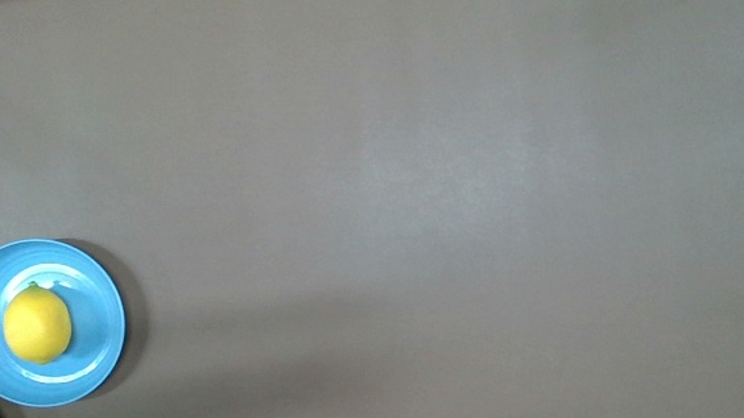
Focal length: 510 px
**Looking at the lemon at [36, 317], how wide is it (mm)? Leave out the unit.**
77

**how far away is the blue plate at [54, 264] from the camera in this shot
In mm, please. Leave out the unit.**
604

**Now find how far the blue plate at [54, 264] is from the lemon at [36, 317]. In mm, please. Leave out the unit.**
78

